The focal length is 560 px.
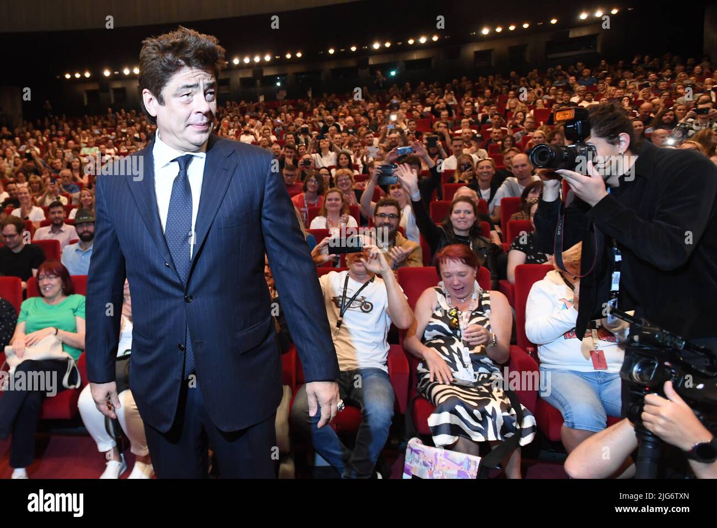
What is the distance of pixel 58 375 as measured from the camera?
7.82 ft

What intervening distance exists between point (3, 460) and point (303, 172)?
12.6ft

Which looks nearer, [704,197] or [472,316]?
[704,197]

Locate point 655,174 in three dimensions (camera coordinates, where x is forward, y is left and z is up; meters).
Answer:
(1.32, -0.70, 0.21)

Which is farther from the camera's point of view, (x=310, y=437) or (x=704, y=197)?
(x=310, y=437)

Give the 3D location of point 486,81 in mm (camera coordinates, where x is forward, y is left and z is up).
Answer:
(11844, -2722, 3870)

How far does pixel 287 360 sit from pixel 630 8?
11.6 metres

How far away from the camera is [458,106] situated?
9688mm

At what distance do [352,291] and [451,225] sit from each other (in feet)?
3.14

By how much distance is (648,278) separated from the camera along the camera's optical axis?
1.37 m

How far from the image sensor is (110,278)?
1194 mm

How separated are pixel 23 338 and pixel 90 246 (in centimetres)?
131

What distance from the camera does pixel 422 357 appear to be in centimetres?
219

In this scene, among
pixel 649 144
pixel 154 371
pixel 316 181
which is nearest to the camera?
pixel 154 371

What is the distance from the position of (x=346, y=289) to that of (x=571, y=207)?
110 cm

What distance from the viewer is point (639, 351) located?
1201mm

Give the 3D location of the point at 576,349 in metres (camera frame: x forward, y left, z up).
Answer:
(2.12, -0.83, -0.32)

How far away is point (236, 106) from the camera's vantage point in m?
12.4

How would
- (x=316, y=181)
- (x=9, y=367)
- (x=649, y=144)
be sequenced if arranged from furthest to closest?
(x=316, y=181) > (x=9, y=367) > (x=649, y=144)

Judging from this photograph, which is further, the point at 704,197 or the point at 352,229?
the point at 352,229

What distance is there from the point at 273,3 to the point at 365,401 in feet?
34.3

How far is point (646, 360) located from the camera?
1187 millimetres

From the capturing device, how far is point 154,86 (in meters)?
1.10
